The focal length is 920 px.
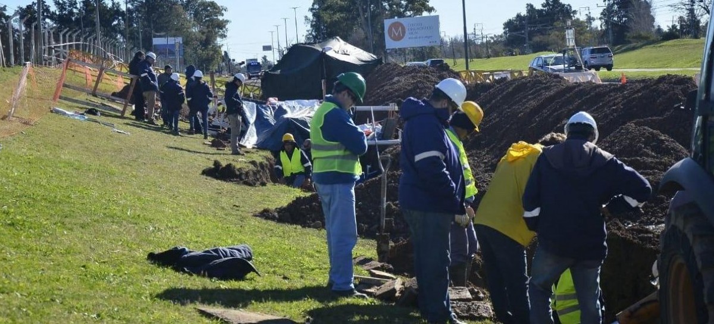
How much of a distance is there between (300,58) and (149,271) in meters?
32.1

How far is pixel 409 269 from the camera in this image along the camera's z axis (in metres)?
9.81

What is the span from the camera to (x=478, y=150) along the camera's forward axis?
21047 millimetres

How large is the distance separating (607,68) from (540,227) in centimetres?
5180

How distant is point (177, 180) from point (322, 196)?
27.2 feet

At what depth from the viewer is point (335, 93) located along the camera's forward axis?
25.3 feet

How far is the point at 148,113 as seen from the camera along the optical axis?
26.6 m

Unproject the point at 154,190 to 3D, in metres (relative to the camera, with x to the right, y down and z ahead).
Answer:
(-3.02, 0.42, 13.69)

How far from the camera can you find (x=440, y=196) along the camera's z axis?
264 inches

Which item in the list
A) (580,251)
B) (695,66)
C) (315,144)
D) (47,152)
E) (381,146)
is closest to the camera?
(580,251)

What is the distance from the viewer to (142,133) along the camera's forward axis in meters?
22.8

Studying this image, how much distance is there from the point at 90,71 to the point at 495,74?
783 inches

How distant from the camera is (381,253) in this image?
1033cm

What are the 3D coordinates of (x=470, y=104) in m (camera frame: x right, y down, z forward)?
(0.92, -0.46, 7.41)

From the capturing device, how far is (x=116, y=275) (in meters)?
7.42

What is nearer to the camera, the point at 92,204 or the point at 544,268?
the point at 544,268

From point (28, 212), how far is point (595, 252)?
240 inches

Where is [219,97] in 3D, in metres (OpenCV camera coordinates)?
(-4.99, -2.35, 33.31)

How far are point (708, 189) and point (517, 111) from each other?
1800cm

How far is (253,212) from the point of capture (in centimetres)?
1395

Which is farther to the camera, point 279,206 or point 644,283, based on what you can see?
point 279,206

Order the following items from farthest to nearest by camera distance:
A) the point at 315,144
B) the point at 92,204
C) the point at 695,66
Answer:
the point at 695,66 → the point at 92,204 → the point at 315,144
